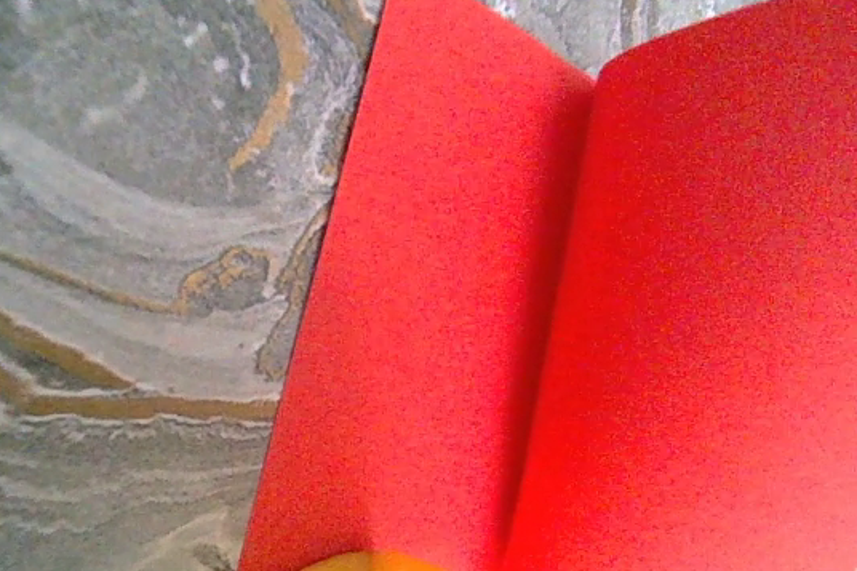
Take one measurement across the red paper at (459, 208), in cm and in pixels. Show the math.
Physical size: about 6.9 cm
Edges: (372, 548), (507, 23)
Size in the image = sqrt((507 - 372)^2 + (548 - 23)^2) = 542 px
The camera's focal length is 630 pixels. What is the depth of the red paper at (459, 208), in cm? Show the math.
Depth = focal length * physical size / size in the image = 630 * 6.9 / 542 = 8.0 cm
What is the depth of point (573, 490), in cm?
9.2
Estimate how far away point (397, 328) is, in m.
0.078
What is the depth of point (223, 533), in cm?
7.3
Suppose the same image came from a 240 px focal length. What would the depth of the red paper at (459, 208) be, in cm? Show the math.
Depth = focal length * physical size / size in the image = 240 * 6.9 / 542 = 3.1 cm
